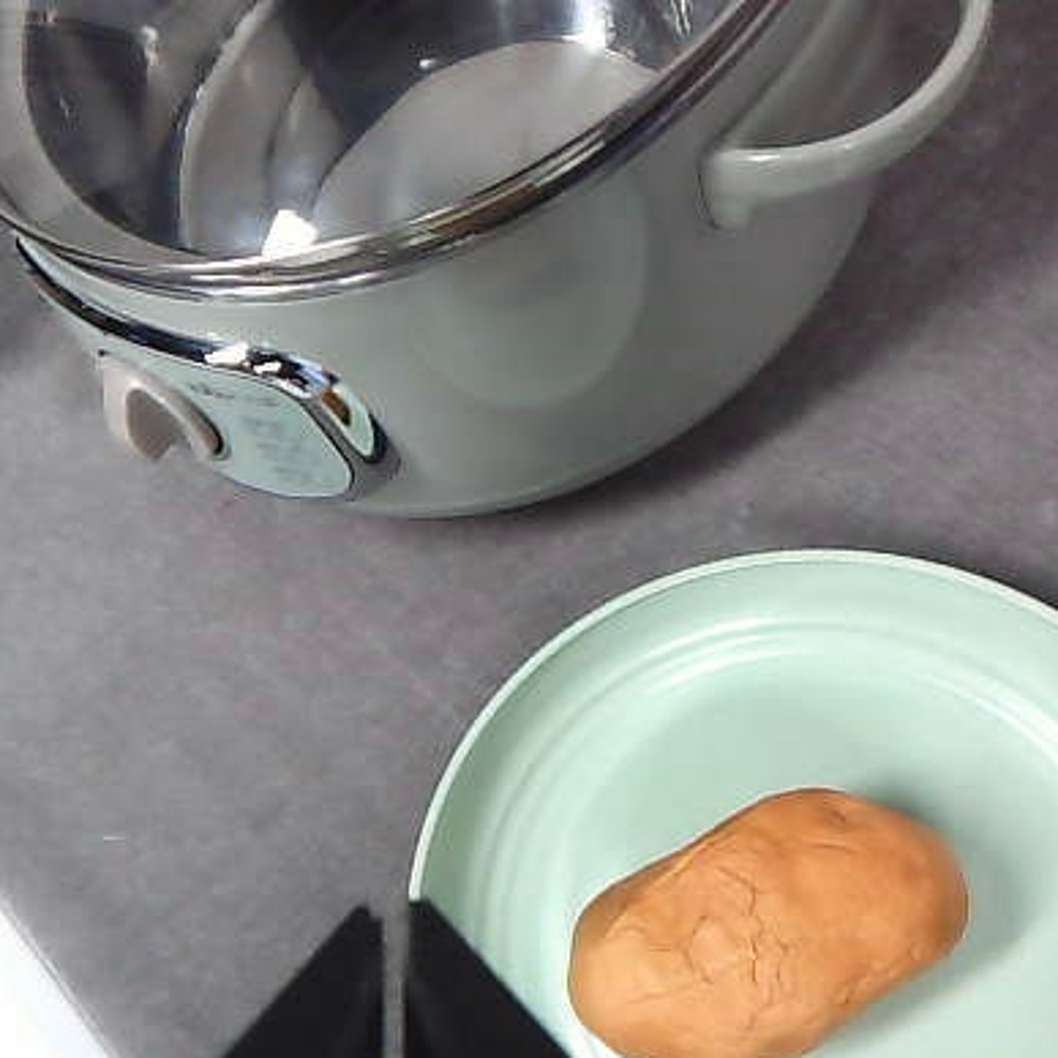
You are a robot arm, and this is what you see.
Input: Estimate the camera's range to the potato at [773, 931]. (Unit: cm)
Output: 26.6
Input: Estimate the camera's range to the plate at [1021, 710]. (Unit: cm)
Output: 31.0
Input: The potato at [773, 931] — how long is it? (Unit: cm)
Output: 8.9
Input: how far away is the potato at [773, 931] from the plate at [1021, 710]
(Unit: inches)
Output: 3.9
